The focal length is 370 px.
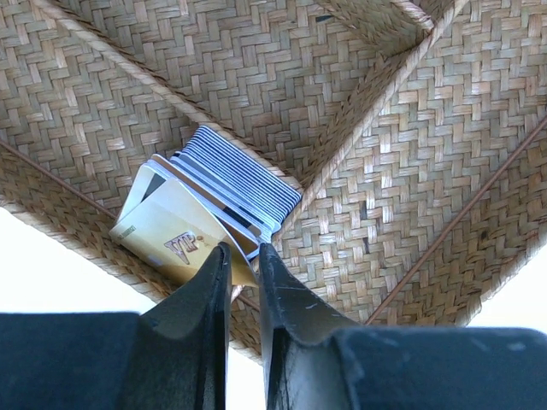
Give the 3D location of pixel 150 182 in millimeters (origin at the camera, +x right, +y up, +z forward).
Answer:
(-49, 9, 144)

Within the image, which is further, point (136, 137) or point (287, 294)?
point (136, 137)

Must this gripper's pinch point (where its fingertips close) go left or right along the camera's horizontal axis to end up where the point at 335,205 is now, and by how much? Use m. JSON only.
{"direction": "right", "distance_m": 0.049}

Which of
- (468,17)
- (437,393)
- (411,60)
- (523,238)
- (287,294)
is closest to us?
(437,393)

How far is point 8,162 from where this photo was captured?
0.619 feet

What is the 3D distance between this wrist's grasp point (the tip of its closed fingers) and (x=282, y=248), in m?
0.09

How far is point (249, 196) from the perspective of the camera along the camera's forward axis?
15.7 centimetres

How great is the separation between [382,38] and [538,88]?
102 millimetres

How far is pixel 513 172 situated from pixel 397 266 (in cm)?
8.4

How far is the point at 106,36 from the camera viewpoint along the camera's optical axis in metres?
0.19

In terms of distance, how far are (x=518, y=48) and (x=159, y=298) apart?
233 mm

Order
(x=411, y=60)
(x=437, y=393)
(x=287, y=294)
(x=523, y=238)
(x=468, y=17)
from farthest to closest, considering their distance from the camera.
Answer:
(x=468, y=17) → (x=523, y=238) → (x=411, y=60) → (x=287, y=294) → (x=437, y=393)

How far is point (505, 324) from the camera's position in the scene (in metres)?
0.26

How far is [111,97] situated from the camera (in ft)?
0.66

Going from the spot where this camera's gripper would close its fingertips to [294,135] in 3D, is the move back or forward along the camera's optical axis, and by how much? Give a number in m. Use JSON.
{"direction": "forward", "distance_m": 0.067}

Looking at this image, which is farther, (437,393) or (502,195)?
(502,195)

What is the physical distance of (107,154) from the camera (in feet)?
0.69

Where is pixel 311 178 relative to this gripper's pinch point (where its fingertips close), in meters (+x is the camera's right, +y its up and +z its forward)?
(0.029, 0.031, 0.021)

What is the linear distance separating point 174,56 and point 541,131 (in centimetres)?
21.1

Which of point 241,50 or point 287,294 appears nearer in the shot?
point 287,294

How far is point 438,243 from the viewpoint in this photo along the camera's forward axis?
23.2cm

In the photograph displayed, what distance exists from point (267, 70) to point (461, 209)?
0.14m

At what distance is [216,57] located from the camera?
0.20 metres

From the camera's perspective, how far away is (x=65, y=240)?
160 millimetres

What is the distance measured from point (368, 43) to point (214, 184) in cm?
11.9

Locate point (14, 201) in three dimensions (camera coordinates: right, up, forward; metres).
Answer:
(-0.117, 0.002, 0.158)

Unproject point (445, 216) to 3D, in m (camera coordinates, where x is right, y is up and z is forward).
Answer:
(0.105, -0.007, 0.233)
